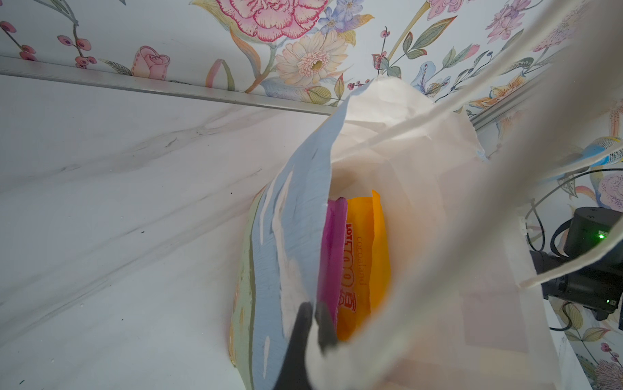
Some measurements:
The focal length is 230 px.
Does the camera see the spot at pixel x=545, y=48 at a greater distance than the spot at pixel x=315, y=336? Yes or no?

Yes

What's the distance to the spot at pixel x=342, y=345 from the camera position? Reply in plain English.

Depth: 8.1 inches.

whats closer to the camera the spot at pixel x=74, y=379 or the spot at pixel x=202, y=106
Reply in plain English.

The spot at pixel x=74, y=379 is nearer the lens.

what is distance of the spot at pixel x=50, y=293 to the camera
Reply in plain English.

Depth: 9.3 inches.

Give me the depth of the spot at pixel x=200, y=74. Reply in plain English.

Depth: 15.6 inches.

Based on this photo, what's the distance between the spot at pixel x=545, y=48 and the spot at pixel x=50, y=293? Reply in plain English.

It's about 39.5 inches.

